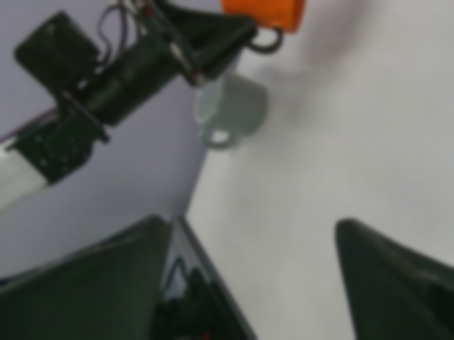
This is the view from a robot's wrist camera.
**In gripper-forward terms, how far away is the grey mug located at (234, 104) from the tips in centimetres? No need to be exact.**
33 cm

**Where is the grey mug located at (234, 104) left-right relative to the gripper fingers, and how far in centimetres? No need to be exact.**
Left by 3 cm

